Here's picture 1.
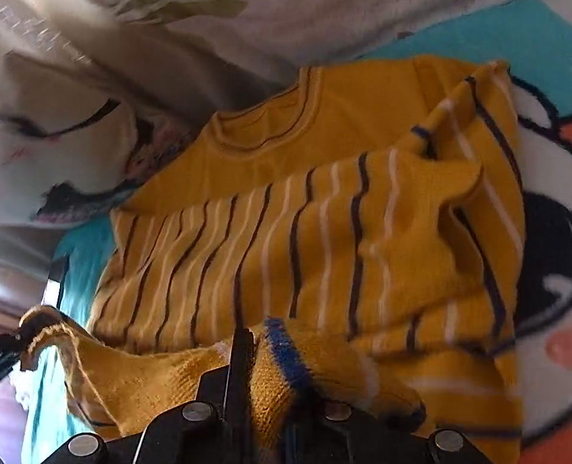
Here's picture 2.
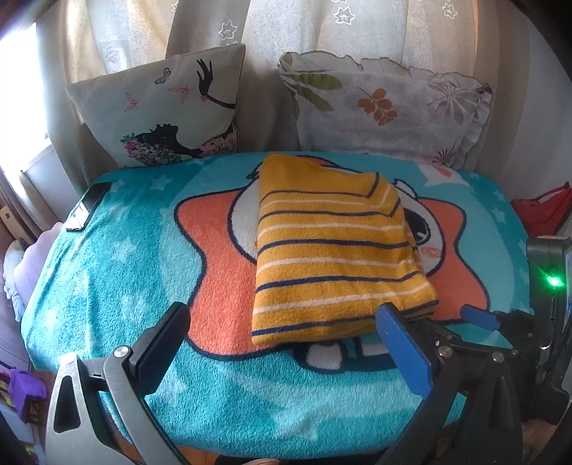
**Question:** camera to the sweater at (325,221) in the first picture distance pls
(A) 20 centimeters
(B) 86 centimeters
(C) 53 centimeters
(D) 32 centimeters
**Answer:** A

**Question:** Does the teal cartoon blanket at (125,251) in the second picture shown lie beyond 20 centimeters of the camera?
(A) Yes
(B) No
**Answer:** A

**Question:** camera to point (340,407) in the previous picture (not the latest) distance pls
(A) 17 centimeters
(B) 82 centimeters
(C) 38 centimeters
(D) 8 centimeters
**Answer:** D

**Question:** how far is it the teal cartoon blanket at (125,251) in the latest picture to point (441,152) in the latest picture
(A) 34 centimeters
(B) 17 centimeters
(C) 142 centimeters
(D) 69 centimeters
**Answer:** D

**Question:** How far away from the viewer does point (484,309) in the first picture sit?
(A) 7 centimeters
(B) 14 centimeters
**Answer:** B

